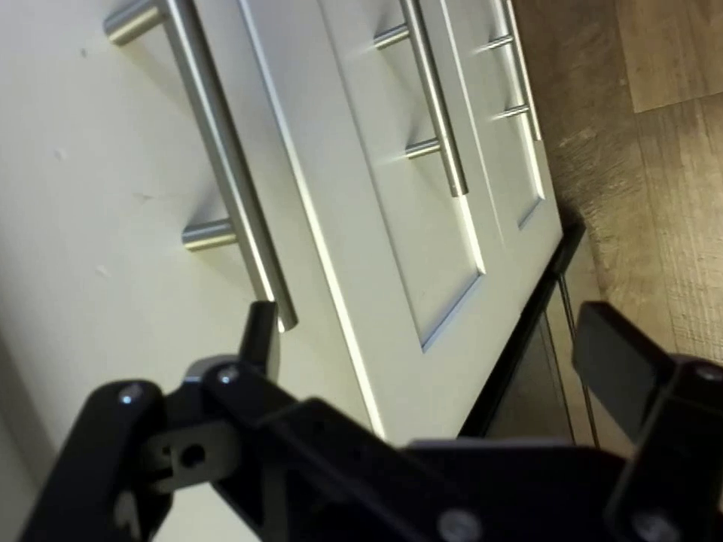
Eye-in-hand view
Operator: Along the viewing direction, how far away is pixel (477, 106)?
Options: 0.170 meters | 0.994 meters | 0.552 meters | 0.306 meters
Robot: 0.552 meters
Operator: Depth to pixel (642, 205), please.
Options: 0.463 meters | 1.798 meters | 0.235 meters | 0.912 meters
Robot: 0.912 meters
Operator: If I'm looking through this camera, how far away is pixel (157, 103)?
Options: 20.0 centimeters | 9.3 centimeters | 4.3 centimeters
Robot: 20.0 centimeters
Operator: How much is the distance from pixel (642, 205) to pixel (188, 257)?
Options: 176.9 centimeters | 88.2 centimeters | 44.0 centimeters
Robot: 88.2 centimeters
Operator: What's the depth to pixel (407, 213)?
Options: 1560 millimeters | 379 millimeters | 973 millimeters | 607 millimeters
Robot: 379 millimeters
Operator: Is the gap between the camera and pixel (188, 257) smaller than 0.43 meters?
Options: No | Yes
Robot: Yes
